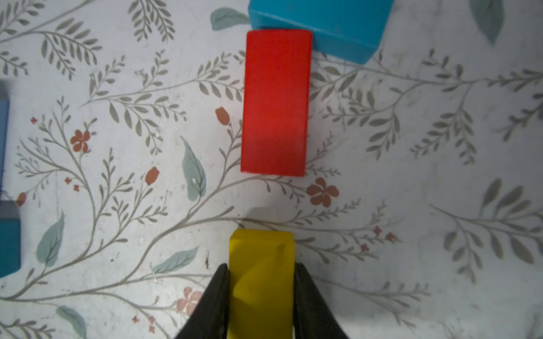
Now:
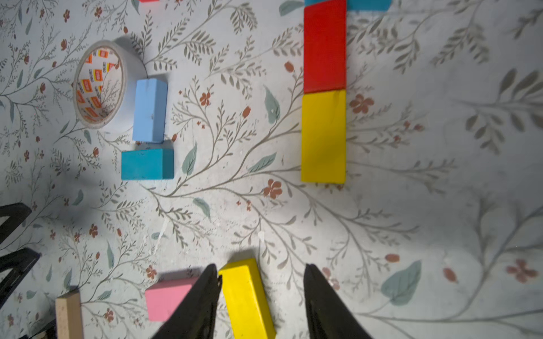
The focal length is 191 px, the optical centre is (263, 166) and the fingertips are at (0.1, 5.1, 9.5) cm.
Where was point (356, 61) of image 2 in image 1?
[319, 129]
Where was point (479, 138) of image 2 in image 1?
[457, 260]
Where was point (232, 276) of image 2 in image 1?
out of view
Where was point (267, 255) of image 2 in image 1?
out of view
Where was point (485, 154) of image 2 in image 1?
[462, 282]
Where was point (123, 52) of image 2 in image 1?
out of view
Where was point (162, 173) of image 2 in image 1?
out of view
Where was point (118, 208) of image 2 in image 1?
out of view
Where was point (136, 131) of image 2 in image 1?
out of view
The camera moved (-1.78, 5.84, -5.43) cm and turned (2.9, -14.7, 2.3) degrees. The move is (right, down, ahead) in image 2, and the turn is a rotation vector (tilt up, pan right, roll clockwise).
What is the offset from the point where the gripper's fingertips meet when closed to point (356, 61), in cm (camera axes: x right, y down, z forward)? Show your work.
In image 1: (319, 129)
Lens distortion: small
Corrected for the turn = (319, 129) rotated by (-2.9, 14.7, -2.3) degrees = (375, 132)
Shift in y = 132 - 61 = 71 px
Pixels from centre = 132 - 166 = -34 px
Depth = (focal length · move down - pixels from centre · move ahead) / shift = (191 · 5.84 - (-34) · (-5.43)) / 71 = (1115.44 - 184.62) / 71 = 930.82 / 71 = 13.1 cm
Right of the camera ≈ 6.5 cm
Down from the camera ≈ -6.7 cm
Offset = (right, down, depth) - fingertips = (6.5, -6.7, 13.1) - (0.1, 5.1, 9.5) = (6.4, -11.8, 3.6) cm
Between the fingers? no
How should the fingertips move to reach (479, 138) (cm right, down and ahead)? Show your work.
In image 1: (457, 260)
Lens distortion: small
Corrected for the turn = (457, 260) rotated by (-2.9, 14.7, -2.3) degrees = (614, 303)
Shift in y = 303 - 138 = 165 px
Pixels from centre = 303 - 166 = 137 px
Depth = (focal length · move down - pixels from centre · move ahead) / shift = (191 · 5.84 - 137 · (-5.43)) / 165 = (1115.44 - (-743.91)) / 165 = 1859.35 / 165 = 11.3 cm
Right of the camera = (x - centre x) · depth / focal length = (479 - 263) · 11.3 / 191 = 12.8 cm
Down from the camera = (y - centre y) · depth / focal length = (138 - 166) · 11.3 / 191 = -1.7 cm
Offset = (right, down, depth) - fingertips = (12.8, -1.7, 11.3) - (0.1, 5.1, 9.5) = (12.7, -6.8, 1.8) cm
Between the fingers? no
